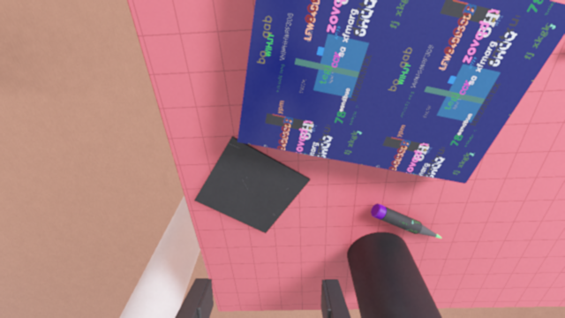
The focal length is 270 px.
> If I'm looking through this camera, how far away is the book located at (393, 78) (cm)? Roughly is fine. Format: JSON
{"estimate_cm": 20}
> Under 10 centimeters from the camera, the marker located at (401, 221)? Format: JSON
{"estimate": false}
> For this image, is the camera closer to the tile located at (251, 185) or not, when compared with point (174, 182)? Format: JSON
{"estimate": true}
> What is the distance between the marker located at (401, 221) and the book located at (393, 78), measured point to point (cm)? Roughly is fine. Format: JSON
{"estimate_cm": 17}
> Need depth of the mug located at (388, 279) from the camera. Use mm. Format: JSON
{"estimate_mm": 273}
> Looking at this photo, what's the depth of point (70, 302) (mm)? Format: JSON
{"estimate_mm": 1980}
